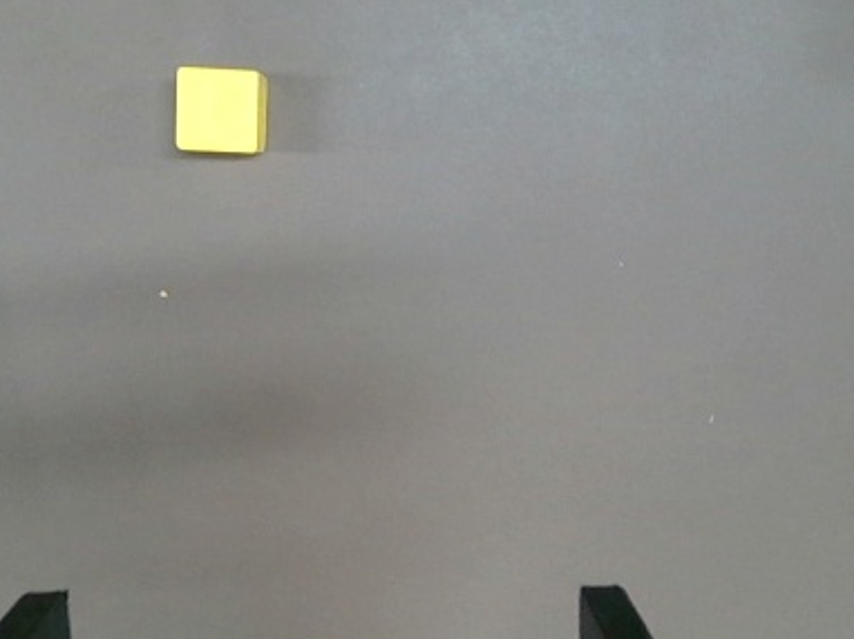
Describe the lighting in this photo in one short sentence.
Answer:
The lighting is soft and slightly uneven, with faint shadows on the grey surface.
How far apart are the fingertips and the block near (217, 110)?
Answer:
roughly 40.3 cm
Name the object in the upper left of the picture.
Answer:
A yellow block
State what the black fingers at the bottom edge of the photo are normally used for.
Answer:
Gripping and picking things up
